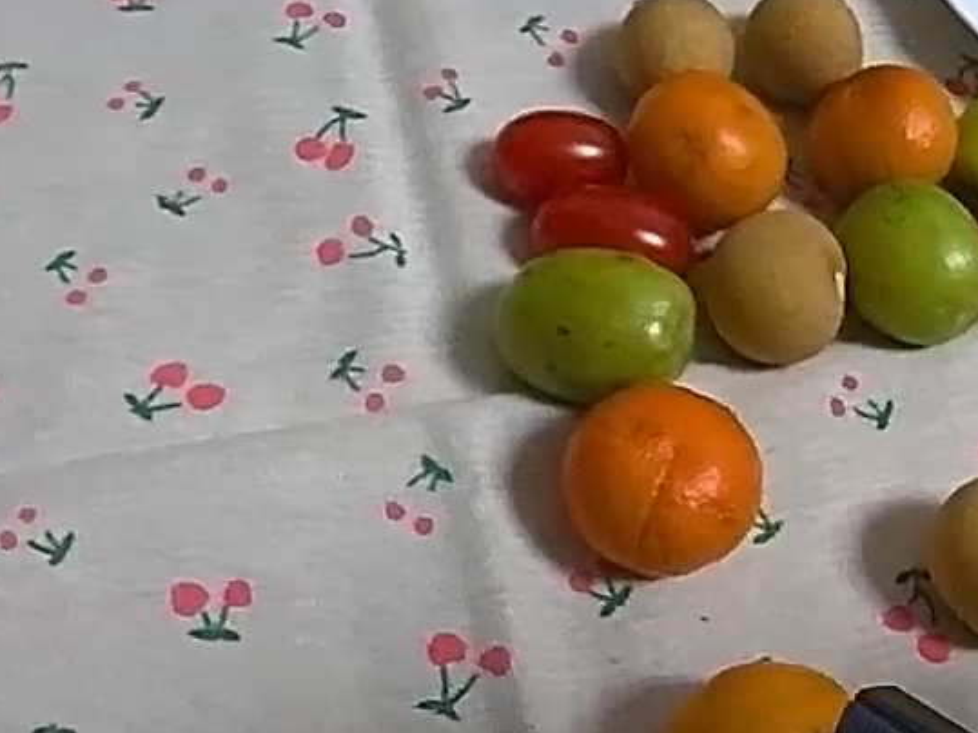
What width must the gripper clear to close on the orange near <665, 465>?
About 3.3 centimeters across.
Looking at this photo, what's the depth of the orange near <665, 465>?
I'd estimate 21.3 centimeters.
